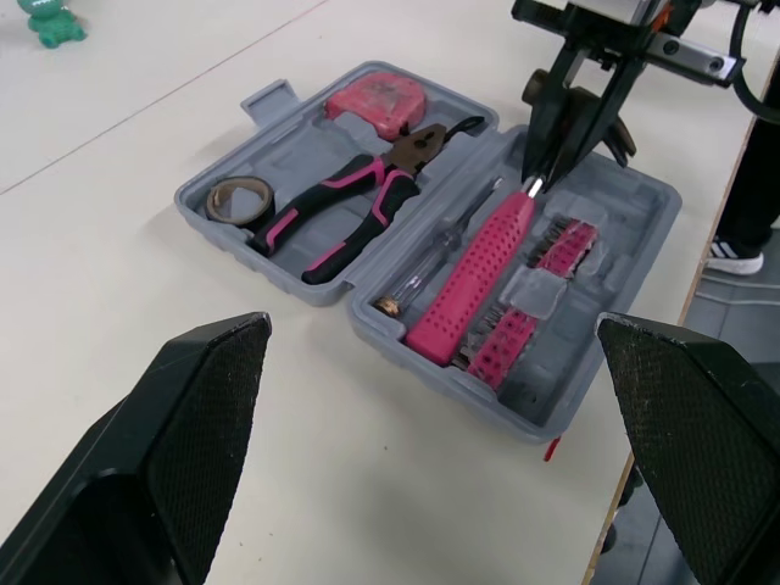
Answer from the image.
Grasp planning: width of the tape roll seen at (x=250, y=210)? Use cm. 4.2 centimetres.
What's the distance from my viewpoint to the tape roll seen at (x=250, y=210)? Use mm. 291 millimetres.
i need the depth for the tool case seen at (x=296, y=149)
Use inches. 12.7 inches.
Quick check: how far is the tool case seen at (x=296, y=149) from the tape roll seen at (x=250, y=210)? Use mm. 61 millimetres.
